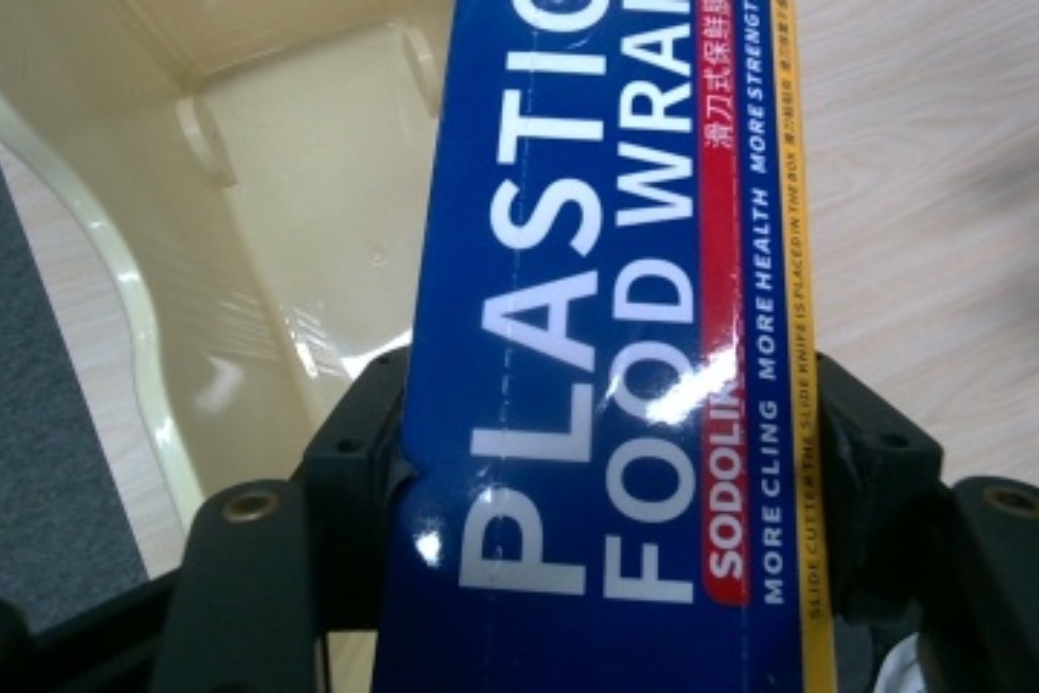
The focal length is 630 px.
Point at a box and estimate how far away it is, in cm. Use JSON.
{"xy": [607, 561], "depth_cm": 7.7}
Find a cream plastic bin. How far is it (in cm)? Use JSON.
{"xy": [220, 122], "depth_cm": 36.9}
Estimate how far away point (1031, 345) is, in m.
0.42
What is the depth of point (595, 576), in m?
0.08
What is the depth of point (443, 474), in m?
0.08
